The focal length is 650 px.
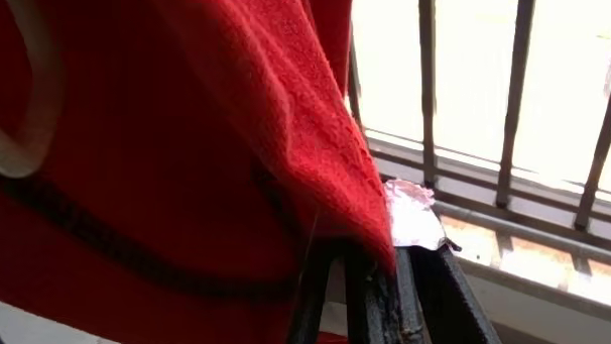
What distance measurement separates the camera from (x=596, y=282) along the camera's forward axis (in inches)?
40.41

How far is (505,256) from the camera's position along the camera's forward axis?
109.6 centimetres

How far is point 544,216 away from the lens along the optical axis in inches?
42.39

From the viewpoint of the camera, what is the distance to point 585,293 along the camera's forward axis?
1.020 m

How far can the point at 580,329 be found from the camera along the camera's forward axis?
1085mm

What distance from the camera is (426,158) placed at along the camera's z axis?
3.753ft
